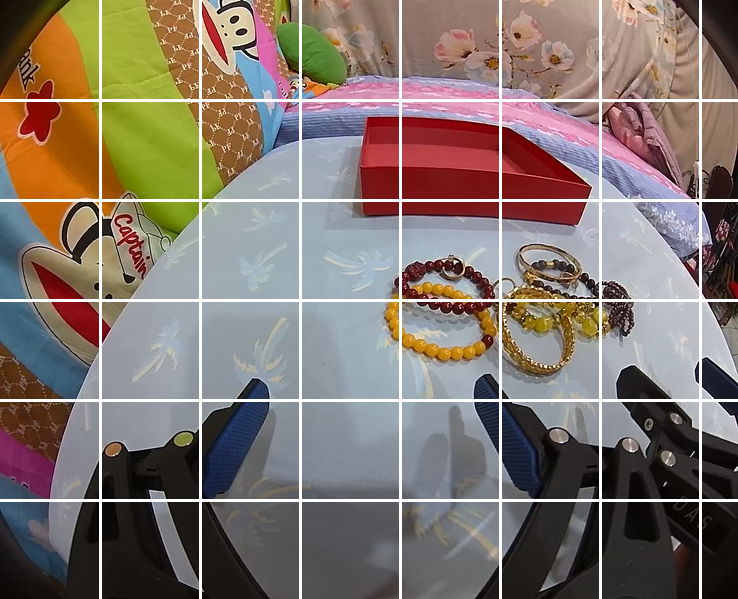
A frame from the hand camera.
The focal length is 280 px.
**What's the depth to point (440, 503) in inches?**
4.0

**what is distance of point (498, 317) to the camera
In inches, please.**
6.2

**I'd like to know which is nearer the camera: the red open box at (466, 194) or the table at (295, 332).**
table

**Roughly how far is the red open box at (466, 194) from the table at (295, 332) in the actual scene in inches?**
7.3

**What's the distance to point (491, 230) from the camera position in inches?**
9.3

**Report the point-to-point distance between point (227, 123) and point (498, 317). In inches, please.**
16.8

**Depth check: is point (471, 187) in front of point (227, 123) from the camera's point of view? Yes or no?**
yes

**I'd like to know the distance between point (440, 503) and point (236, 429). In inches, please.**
3.7

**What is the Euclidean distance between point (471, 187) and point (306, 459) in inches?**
9.4

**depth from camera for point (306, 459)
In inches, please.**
4.7

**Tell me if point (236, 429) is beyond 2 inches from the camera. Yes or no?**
yes

